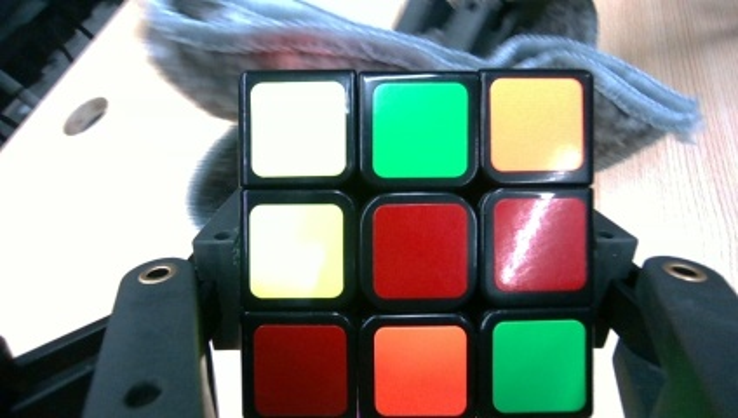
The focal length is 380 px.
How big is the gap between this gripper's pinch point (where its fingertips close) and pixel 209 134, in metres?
0.240

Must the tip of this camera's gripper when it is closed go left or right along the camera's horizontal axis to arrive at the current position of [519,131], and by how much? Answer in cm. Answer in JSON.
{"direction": "right", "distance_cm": 1.9}

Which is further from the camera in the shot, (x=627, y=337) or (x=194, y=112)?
(x=194, y=112)

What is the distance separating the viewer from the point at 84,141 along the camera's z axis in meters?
0.341

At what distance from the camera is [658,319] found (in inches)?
2.40

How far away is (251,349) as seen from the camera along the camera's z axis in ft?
0.247

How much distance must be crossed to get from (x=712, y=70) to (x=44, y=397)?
1.026 ft

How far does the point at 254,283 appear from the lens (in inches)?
2.97

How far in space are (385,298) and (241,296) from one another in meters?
0.029

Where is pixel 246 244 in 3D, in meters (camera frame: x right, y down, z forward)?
(-0.024, 0.007, 0.075)

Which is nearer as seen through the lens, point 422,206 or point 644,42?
point 422,206

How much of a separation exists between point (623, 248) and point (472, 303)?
36 millimetres

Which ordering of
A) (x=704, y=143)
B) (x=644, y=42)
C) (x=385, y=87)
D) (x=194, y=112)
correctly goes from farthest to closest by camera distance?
(x=194, y=112), (x=644, y=42), (x=704, y=143), (x=385, y=87)

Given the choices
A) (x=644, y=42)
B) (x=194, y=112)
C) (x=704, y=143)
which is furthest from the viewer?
(x=194, y=112)

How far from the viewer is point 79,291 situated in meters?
0.252

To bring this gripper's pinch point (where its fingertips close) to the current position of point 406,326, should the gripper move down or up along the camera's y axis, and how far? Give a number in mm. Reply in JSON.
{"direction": "down", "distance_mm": 21}

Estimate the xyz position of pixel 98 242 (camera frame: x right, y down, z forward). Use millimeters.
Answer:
(-196, 24, 271)

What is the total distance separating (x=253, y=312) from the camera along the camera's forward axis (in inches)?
2.97

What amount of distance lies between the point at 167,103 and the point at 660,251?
37.3cm

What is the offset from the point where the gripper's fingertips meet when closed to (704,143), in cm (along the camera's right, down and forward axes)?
(16.4, -3.6, 8.2)

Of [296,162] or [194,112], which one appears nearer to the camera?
[296,162]

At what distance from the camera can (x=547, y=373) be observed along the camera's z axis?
73 mm

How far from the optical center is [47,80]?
1658 mm

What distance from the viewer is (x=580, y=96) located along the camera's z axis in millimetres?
74

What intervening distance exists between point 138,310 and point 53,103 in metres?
0.458

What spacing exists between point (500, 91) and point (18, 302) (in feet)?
1.117

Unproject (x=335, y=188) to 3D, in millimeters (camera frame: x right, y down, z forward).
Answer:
(-7, -4, 76)
